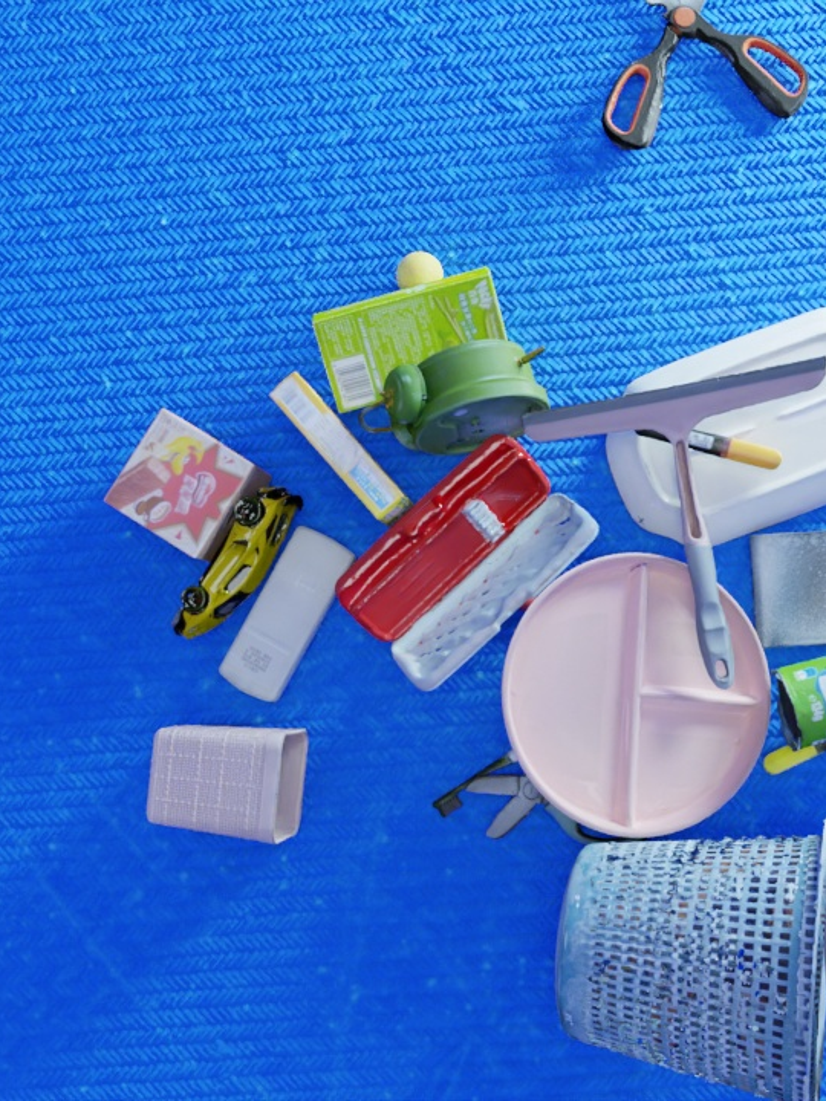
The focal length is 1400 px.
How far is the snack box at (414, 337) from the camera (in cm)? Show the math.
Edges: (325, 365), (502, 313)
Actual size across the line of sight ≈ 15.7 cm
Size in the image = √((502 − 325)² + (365 − 313)²) = 184 px
Depth = focal length × actual size ÷ size in the image = 1400 × 15.7 ÷ 184 = 119.5 cm
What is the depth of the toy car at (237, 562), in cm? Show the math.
Edges: (282, 487), (190, 638)
Actual size across the line of sight ≈ 15.0 cm
Size in the image = √((282 − 190)² + (638 − 487)²) = 177 px
Depth = focal length × actual size ÷ size in the image = 1400 × 15.0 ÷ 177 = 118.6 cm
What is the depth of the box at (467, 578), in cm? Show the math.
Edges: (373, 635), (546, 475)
Actual size across the line of sight ≈ 19.4 cm
Size in the image = √((546 − 373)² + (635 − 475)²) = 236 px
Depth = focal length × actual size ÷ size in the image = 1400 × 19.4 ÷ 236 = 115.1 cm
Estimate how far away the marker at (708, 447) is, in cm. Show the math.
Edges: (640, 430), (779, 465)
Actual size across the line of sight ≈ 11.8 cm
Size in the image = √((779 − 640)² + (465 − 430)²) = 143 px
Depth = focal length × actual size ÷ size in the image = 1400 × 11.8 ÷ 143 = 115.5 cm
